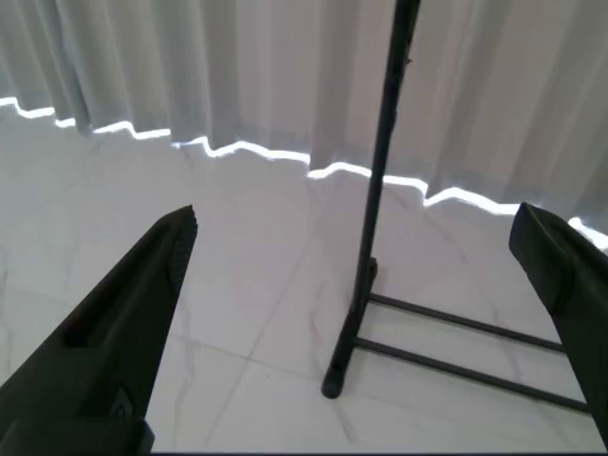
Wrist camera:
How far does the spot at pixel 271,308 lie from the point of view of this shot?
Answer: 0.99 m.
Where along the depth axis is the spot at pixel 228,210, counting from the camera?
Answer: 1.27 m.
Where along the depth axis is the spot at pixel 31,75, counting from the camera?
Answer: 1.62 m.
quick check: the spot at pixel 408,326 or the spot at pixel 488,138 closer to cam?
Answer: The spot at pixel 408,326.
